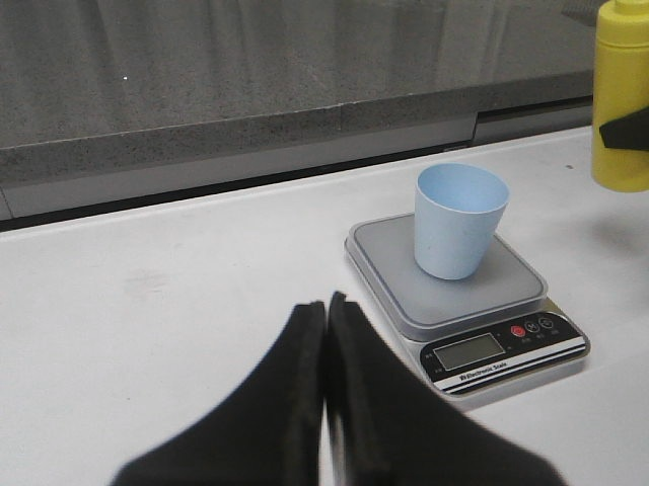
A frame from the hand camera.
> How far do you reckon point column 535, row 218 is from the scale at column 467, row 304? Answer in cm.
21.6 centimetres
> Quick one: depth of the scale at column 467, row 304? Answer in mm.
Around 417 millimetres.
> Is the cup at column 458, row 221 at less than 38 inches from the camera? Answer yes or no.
yes
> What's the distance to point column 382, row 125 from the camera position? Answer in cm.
I'd say 62.4 centimetres.
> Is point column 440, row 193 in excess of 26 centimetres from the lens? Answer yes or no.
yes
